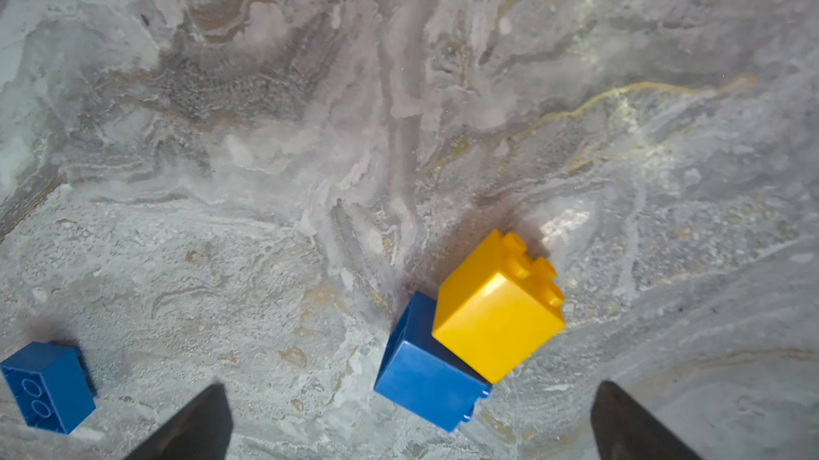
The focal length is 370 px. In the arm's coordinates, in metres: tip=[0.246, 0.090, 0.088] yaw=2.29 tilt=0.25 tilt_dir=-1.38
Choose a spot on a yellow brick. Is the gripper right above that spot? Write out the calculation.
Yellow brick: at (497, 307)
Spot straight below the gripper: (441, 253)
Offset right in the image ≈ 0.024 m
Offset up in the image ≈ -0.001 m
Image right, in the arm's axes = (cos(yaw), sin(yaw)) = (cos(2.29), sin(2.29)) = (-0.659, 0.752)
Image up, in the arm's axes = (-sin(yaw), cos(yaw)) = (-0.752, -0.659)
Move = offset right * image right + offset up * image up = 0.024 * (-0.659, 0.752) + (-0.001) * (-0.752, -0.659) = (-0.015, 0.019) m
Target = tip + move = (0.246, 0.090) + (-0.015, 0.019) = (0.231, 0.109) m
Distance to move = sqrt((-0.015)^2 + 0.019^2) = 0.024 m
Lined up (within 0.02 m)? 0.024 >= 0.02, so no
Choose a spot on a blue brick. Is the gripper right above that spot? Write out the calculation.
Blue brick: at (425, 367)
Spot straight below the gripper: (441, 253)
Offset right in the image ≈ -0.002 m
Offset up in the image ≈ -0.031 m
Image right, in the arm's axes = (cos(yaw), sin(yaw)) = (cos(2.29), sin(2.29)) = (-0.659, 0.752)
Image up, in the arm's axes = (-sin(yaw), cos(yaw)) = (-0.752, -0.659)
Move = offset right * image right + offset up * image up = -0.002 * (-0.659, 0.752) + (-0.031) * (-0.752, -0.659) = (0.025, 0.019) m
Target = tip + move = (0.246, 0.090) + (0.025, 0.019) = (0.271, 0.109) m
Distance to move = sqrt(0.025^2 + 0.019^2) = 0.031 m
Lined up (within 0.02 m)? 0.031 >= 0.02, so no
